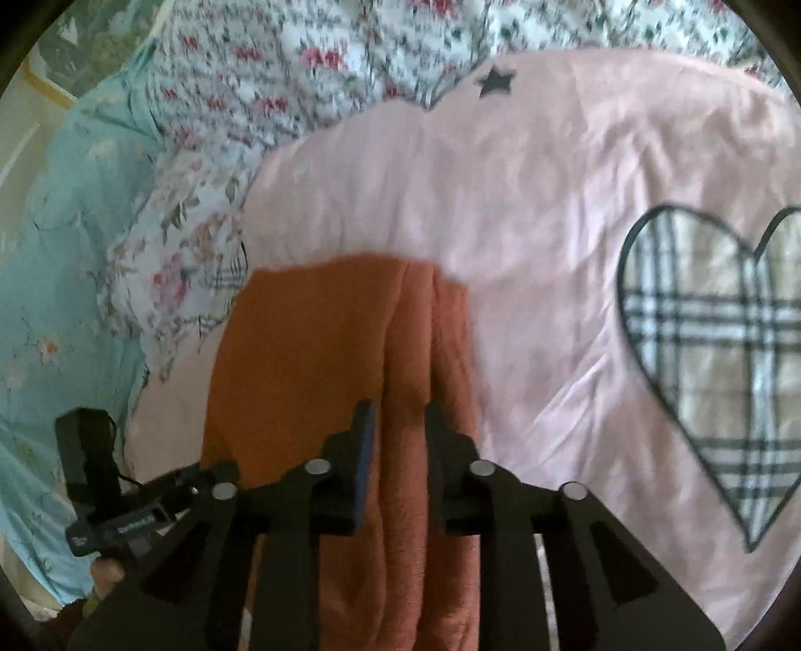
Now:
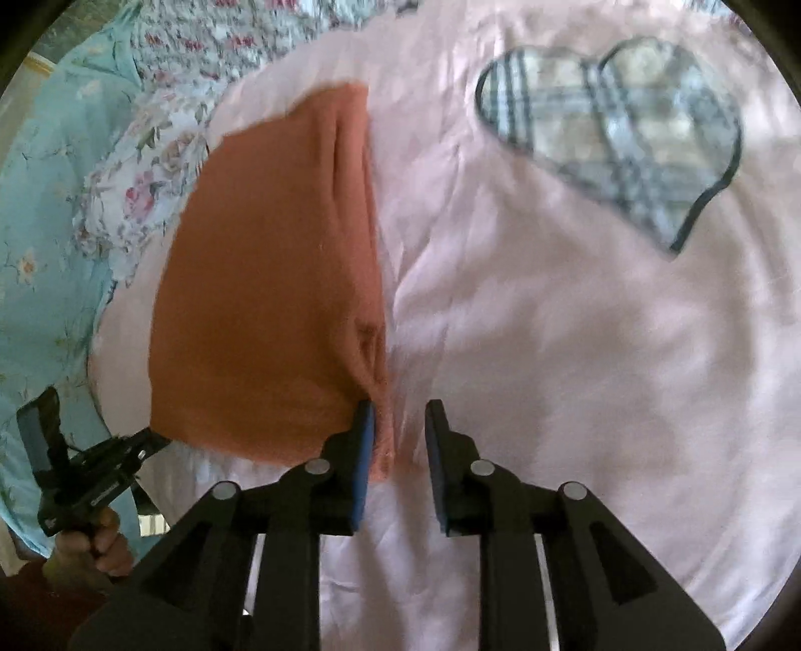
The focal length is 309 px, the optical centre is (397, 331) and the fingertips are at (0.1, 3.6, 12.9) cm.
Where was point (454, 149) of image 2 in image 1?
[590, 391]
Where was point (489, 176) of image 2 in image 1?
[627, 448]
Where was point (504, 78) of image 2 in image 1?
[651, 263]
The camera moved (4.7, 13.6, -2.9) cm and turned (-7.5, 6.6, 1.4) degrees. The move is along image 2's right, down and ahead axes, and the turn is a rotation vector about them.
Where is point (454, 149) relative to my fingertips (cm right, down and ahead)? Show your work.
Match in image 1: (590, 391)
Lens distortion: too large to triangulate
Estimated depth ≈ 18.3 cm
Right of the camera ≈ 3.9 cm
Down from the camera ≈ -12.4 cm
From the fingertips = (right, down, depth) - fingertips = (3.9, -12.4, 18.3) - (0.1, 3.6, 12.9) = (3.8, -16.0, 5.4) cm
Between the fingers? no
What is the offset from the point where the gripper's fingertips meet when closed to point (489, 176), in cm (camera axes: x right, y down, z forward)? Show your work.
Match in image 1: (627, 448)
Lens distortion: too large to triangulate
Estimated depth ≈ 16.6 cm
Right of the camera ≈ 5.6 cm
Down from the camera ≈ -9.5 cm
From the fingertips = (right, down, depth) - fingertips = (5.6, -9.5, 16.6) - (0.1, 3.6, 12.9) = (5.5, -13.1, 3.7) cm
Between the fingers? no
